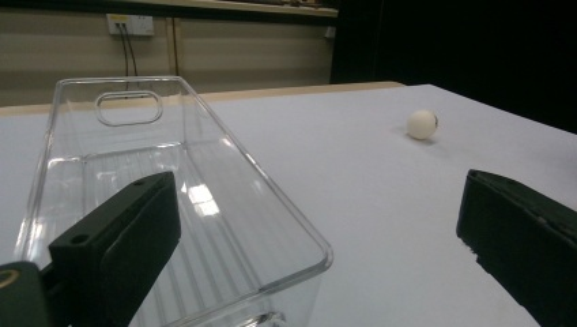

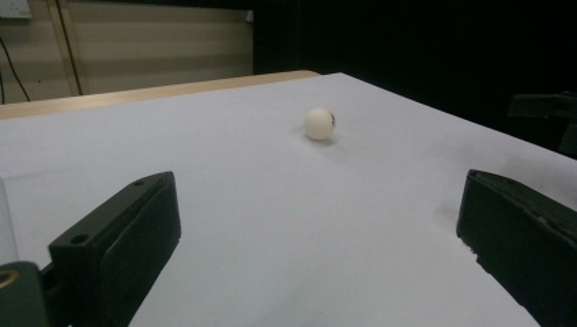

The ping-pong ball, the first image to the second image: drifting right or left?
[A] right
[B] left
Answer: [B] left
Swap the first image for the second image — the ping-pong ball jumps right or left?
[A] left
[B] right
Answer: [A] left
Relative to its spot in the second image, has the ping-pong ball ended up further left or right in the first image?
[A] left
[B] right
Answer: [B] right
